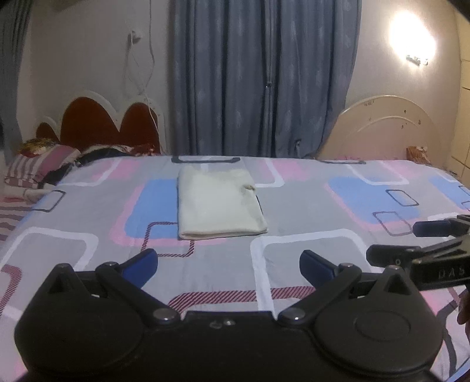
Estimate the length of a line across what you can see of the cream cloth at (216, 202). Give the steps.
Actual size ≈ 18.4 cm
Endpoints: (178, 202), (258, 202)
Size in pixels = 258 - 178 = 80 px
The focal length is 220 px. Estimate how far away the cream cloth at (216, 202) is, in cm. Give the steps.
Distance from the camera = focal length · actual size / size in pixels = 220 · 18.4 / 80 = 50.6 cm
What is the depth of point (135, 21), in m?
1.146
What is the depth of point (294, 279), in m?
0.338
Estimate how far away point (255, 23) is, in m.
1.165
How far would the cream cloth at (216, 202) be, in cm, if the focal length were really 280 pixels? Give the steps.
Distance from the camera = focal length · actual size / size in pixels = 280 · 18.4 / 80 = 64.4 cm
